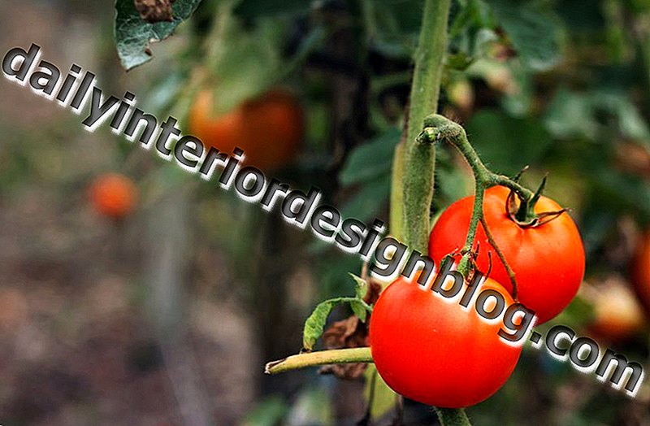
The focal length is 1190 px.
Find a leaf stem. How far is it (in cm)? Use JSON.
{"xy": [319, 359], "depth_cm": 53.7}
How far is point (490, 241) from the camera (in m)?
0.52
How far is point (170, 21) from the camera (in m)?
0.53
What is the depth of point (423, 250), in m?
0.55
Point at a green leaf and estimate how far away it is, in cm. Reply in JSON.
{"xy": [322, 315], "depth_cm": 54.3}
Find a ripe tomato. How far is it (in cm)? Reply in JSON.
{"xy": [522, 249], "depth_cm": 53.1}
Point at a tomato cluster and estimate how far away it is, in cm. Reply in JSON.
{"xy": [455, 332], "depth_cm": 49.5}
